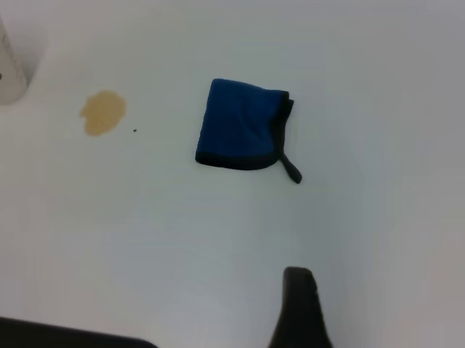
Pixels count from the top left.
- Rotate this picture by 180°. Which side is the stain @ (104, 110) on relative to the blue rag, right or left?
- Right
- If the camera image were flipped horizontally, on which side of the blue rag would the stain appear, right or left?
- Right
